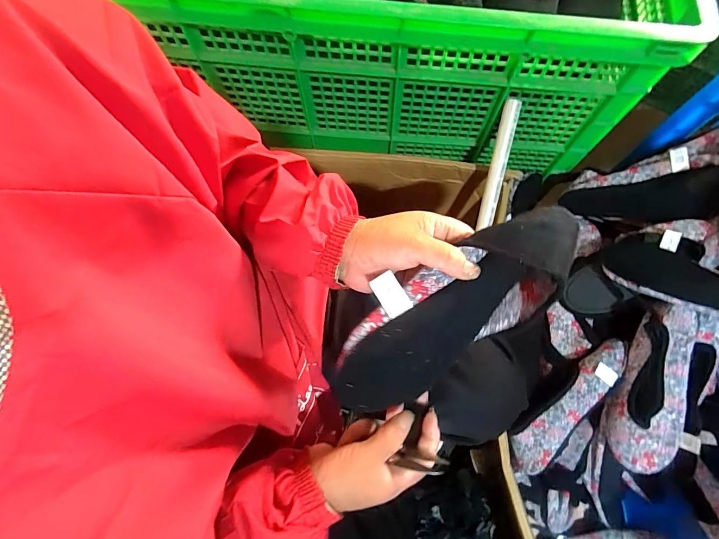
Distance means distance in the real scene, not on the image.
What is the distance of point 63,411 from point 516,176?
0.654 metres

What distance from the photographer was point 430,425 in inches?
13.73

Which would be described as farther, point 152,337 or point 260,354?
point 260,354

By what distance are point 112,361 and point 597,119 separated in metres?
0.693

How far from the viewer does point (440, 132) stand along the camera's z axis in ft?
2.116

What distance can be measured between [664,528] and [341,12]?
42.54 inches

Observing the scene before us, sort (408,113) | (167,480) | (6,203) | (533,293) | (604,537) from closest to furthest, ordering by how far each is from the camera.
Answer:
1. (6,203)
2. (167,480)
3. (533,293)
4. (408,113)
5. (604,537)

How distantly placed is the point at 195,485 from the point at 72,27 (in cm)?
30.2

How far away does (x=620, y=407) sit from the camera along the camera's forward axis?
54.9cm

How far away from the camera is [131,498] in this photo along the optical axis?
0.838 ft

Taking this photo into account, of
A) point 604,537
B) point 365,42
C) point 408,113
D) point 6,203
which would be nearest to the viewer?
point 6,203

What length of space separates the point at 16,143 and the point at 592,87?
63.1cm

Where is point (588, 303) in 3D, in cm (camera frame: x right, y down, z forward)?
(37.9, 5.6, 59.7)

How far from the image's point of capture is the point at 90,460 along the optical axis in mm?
244

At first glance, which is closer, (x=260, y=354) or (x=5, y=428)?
(x=5, y=428)

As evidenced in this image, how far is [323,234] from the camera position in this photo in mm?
316

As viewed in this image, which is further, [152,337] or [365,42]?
[365,42]

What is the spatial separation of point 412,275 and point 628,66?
1.440 feet

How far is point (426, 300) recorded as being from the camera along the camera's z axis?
306 millimetres

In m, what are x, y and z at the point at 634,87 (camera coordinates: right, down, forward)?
(0.386, -0.256, 0.509)

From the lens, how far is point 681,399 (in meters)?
0.497

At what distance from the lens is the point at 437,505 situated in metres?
0.663

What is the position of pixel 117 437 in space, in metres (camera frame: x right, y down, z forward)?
(-0.163, 0.114, 0.261)
